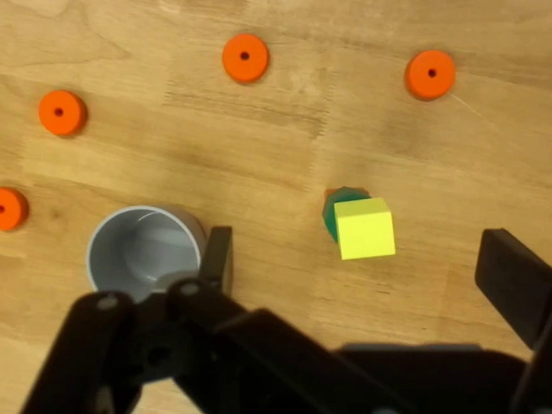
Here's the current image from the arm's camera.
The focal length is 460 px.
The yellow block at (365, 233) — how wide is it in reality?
Around 3 cm
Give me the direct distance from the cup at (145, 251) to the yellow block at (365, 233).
Around 20 cm
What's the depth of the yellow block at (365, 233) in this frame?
Around 29 cm
